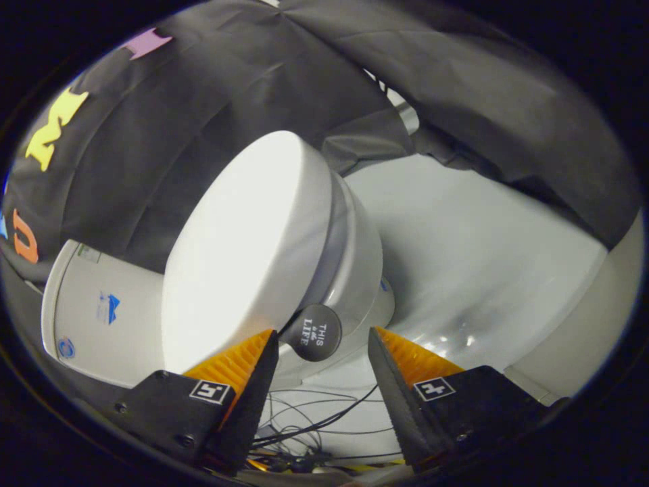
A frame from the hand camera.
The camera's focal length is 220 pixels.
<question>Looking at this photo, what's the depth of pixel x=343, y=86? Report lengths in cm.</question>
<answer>Approximately 58.1 cm</answer>
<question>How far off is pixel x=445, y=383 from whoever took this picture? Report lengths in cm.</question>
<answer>Approximately 6.0 cm</answer>
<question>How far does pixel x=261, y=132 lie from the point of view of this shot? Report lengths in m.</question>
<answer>Approximately 0.688 m</answer>
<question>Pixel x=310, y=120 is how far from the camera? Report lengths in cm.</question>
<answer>Approximately 70.4 cm</answer>
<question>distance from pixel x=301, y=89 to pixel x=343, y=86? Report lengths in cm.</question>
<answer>Approximately 15.4 cm</answer>
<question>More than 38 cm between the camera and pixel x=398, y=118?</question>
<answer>Yes</answer>
